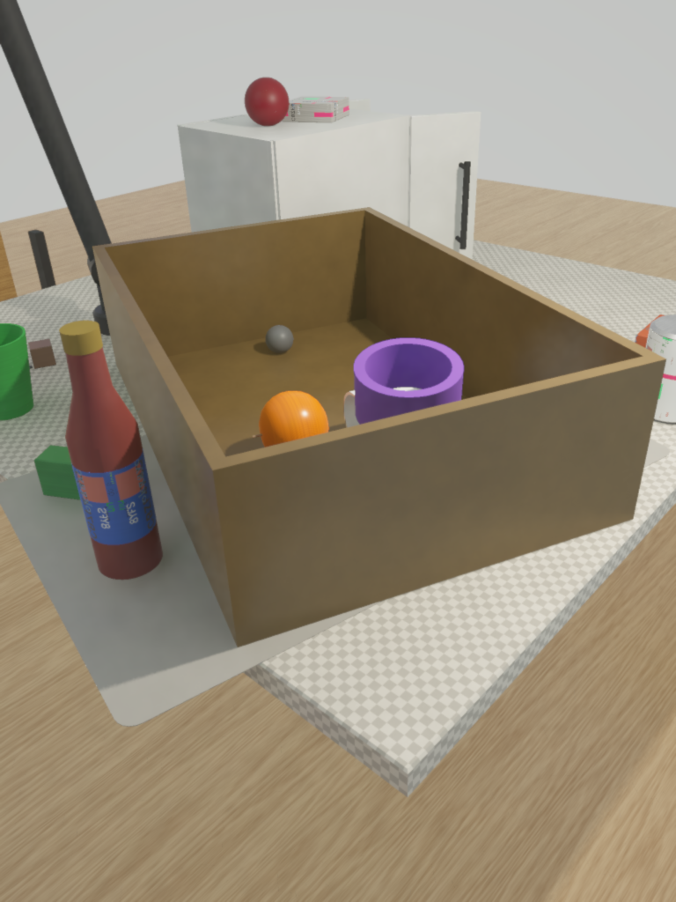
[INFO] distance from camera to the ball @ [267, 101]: 1.105m
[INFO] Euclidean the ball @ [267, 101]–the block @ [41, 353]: 0.484m
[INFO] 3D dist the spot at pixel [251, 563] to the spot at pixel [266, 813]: 0.957m
